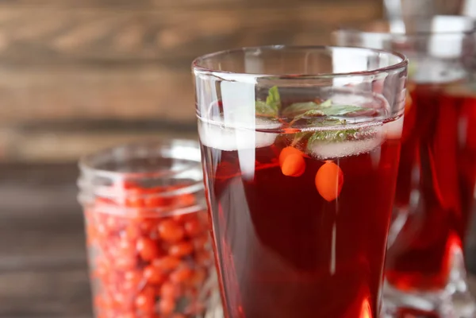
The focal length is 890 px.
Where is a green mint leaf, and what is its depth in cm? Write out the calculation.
Pixel: (304, 107)
Endpoints: (282, 113), (332, 102)
Size in pixels = sqrt((332 - 282)^2 + (113 - 102)^2) = 51 px
Actual size ≈ 2.0 cm
Depth = focal length * actual size / size in pixels = 890 * 2.0 / 51 = 34.9 cm
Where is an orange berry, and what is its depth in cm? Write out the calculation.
Pixel: (329, 180)
Endpoints: (329, 160), (329, 201)
Size in pixels = 201 - 160 = 41 px
Actual size ≈ 1.5 cm
Depth = focal length * actual size / size in pixels = 890 * 1.5 / 41 = 32.6 cm
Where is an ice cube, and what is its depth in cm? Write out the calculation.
Pixel: (237, 135)
Endpoints: (200, 136), (277, 134)
Size in pixels = sqrt((277 - 200)^2 + (136 - 134)^2) = 77 px
Actual size ≈ 2.9 cm
Depth = focal length * actual size / size in pixels = 890 * 2.9 / 77 = 33.5 cm
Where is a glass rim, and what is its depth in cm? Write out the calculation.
Pixel: (297, 76)
Endpoints: (192, 62), (408, 62)
Size in pixels = 408 - 192 = 216 px
Actual size ≈ 8.2 cm
Depth = focal length * actual size / size in pixels = 890 * 8.2 / 216 = 33.8 cm
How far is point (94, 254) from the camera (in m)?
0.457
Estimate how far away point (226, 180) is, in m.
0.339
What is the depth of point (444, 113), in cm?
42.4
